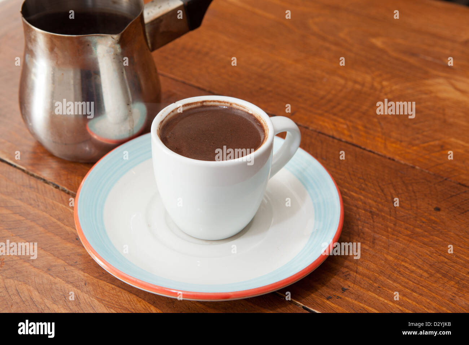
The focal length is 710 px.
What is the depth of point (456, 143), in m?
0.463
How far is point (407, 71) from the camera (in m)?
0.533
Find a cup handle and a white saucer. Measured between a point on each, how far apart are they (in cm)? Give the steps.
Cup handle: at (286, 144), depth ~ 39.9 cm
White saucer: at (194, 261), depth ~ 36.9 cm
Offset in the image plane ~ 8.0 cm
Depth offset = 39.9 - 36.9 = 3.0 cm
Straight-line distance = sqrt(offset in the image plane**2 + depth offset**2) = sqrt(8.0**2 + 3.0**2) = 8.5 cm
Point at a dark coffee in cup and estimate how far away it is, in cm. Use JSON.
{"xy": [212, 132], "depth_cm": 38.0}
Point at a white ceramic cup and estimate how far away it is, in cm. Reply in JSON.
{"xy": [219, 180], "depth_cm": 35.5}
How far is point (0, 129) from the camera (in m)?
0.453
